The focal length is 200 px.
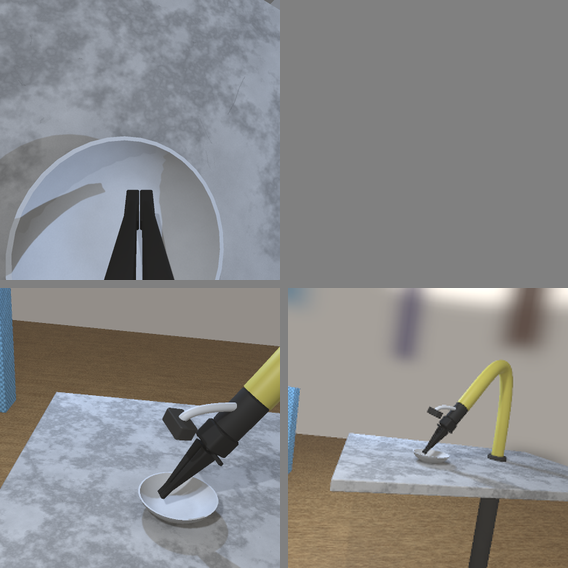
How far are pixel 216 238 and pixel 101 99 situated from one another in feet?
0.479

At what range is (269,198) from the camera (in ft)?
0.637

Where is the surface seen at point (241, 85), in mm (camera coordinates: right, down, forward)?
(111, -60, 216)

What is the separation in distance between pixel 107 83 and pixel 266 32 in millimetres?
211

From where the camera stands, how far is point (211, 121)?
199mm

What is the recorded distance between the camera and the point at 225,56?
8.67 inches

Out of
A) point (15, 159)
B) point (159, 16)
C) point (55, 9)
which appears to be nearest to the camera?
point (15, 159)

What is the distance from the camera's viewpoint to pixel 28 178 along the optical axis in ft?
0.502

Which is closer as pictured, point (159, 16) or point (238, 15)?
point (159, 16)

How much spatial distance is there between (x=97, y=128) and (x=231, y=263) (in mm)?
167

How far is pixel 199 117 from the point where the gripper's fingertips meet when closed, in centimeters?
10.3

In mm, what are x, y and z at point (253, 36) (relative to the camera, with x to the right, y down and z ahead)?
(136, -124, 236)

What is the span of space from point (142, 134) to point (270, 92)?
0.159 metres

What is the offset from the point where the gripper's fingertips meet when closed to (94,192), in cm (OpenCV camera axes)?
(-3.6, 0.4, 1.7)

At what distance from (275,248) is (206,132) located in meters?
0.125

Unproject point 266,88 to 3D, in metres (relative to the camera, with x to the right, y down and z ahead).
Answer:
(0.143, -0.059, 0.223)

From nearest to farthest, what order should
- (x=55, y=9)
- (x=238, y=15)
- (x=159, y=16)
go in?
(x=55, y=9), (x=159, y=16), (x=238, y=15)

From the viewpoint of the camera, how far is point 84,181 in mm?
152

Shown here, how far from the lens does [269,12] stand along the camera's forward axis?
9.89 inches

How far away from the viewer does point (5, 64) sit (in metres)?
0.168

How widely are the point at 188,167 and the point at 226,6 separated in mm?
213

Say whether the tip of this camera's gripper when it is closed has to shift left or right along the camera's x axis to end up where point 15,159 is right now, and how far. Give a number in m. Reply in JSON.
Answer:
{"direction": "left", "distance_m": 0.097}

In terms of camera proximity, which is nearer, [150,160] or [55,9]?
[150,160]

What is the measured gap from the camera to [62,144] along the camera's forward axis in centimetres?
16.4

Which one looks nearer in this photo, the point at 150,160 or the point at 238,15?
the point at 150,160

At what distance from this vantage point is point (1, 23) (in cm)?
17.4
